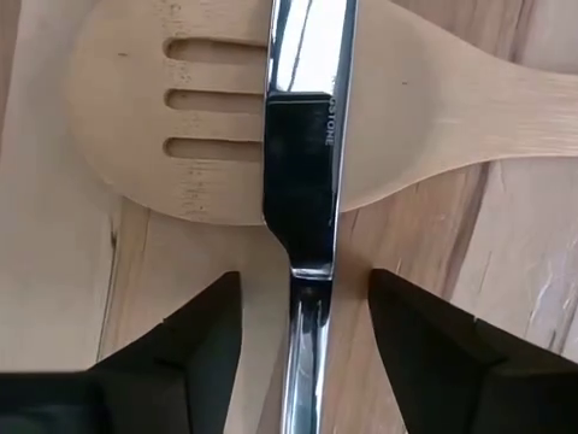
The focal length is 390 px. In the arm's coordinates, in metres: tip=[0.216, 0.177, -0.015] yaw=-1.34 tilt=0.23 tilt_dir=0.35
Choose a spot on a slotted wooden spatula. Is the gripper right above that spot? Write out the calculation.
Slotted wooden spatula: at (411, 109)
Spot straight below the gripper: (313, 283)
Gap right in the image ≈ 0.021 m
Gap up in the image ≈ 0.046 m
Image right, in the arm's axes = (cos(yaw), sin(yaw)) = (cos(-1.34), sin(-1.34)) = (0.229, -0.973)
Image up, in the arm's axes = (-sin(yaw), cos(yaw)) = (0.973, 0.229)
Move = gap right × image right + gap up × image up = 0.021 × (0.229, -0.973) + 0.046 × (0.973, 0.229) = (0.050, -0.010) m
New position = tip + move = (0.216, 0.177) + (0.050, -0.010) = (0.266, 0.167) m
Distance to move = √(0.050² + (-0.010)²) = 0.051 m
Lined up (within 0.02 m)? 0.051 ≥ 0.02, so no
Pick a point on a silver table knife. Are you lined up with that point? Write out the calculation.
Silver table knife: at (302, 181)
Spot straight below the gripper: (313, 283)
Gap right in the image ≈ -0.004 m
Gap up in the image ≈ 0.030 m
Image right, in the arm's axes = (cos(yaw), sin(yaw)) = (cos(-1.34), sin(-1.34)) = (0.229, -0.973)
Image up, in the arm's axes = (-sin(yaw), cos(yaw)) = (0.973, 0.229)
Move = gap right × image right + gap up × image up = -0.004 × (0.229, -0.973) + 0.030 × (0.973, 0.229) = (0.028, 0.011) m
New position = tip + move = (0.216, 0.177) + (0.028, 0.011) = (0.244, 0.188) m
Distance to move = √(0.028² + 0.011²) = 0.030 m
Lined up (within 0.02 m)? 0.030 ≥ 0.02, so no
